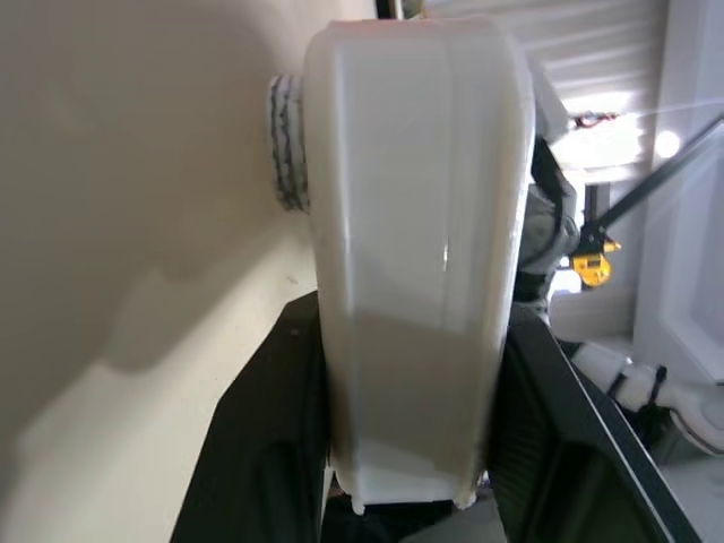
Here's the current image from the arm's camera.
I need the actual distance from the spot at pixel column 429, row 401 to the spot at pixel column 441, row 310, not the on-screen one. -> Around 0.6 inches, point to point.
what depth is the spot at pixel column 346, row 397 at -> Estimated at 2.7 inches.
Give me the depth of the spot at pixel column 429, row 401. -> The depth is 2.6 inches.
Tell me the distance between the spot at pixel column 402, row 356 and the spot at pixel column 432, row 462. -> Looks like 0.8 inches.
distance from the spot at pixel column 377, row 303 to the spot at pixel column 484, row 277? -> About 0.6 inches apart.
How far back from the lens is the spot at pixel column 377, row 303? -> Looks like 2.4 inches.
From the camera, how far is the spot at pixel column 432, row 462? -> The spot at pixel column 432, row 462 sits about 2.9 inches away.
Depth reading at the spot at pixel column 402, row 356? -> Roughly 2.5 inches from the viewpoint.
